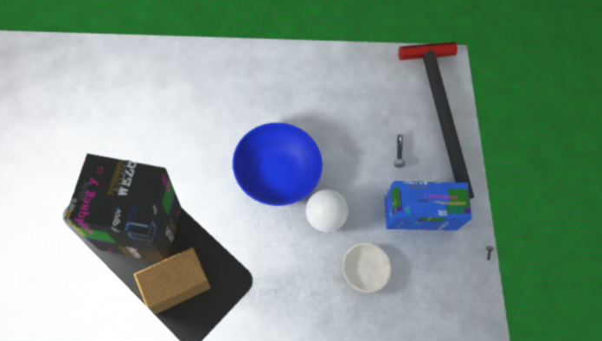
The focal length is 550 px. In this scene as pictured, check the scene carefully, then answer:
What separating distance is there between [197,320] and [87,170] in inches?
8.04

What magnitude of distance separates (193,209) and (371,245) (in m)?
0.31

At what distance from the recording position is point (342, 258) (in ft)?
3.04

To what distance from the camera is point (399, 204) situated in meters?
0.89

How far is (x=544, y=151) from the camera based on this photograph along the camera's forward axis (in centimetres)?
206.0

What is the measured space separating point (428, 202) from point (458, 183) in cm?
6.3

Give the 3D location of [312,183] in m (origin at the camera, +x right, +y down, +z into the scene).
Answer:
(0.020, 0.023, 0.935)

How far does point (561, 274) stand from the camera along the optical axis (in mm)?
1891

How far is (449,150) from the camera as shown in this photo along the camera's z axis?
39.19 inches

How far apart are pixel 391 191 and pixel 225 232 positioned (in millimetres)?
287

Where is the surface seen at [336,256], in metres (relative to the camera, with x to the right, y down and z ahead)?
(0.059, 0.145, 0.926)

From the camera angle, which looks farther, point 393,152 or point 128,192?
point 393,152

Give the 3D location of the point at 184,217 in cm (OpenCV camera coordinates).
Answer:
(-13.7, 5.6, 64.4)

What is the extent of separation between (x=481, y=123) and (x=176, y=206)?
1.70 metres

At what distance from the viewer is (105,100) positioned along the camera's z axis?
1.00 meters

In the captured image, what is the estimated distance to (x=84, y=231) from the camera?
1.779 ft

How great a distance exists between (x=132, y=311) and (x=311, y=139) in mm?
406

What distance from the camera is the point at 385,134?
1.02 m

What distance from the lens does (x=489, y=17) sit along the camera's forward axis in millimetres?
2271
